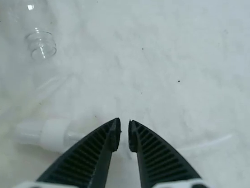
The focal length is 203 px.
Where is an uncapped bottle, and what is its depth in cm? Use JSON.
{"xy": [34, 33], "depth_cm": 17.5}
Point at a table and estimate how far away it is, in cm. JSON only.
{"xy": [186, 57], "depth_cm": 16.2}
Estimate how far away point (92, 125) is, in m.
0.156
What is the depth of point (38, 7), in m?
0.180
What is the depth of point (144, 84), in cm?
16.0
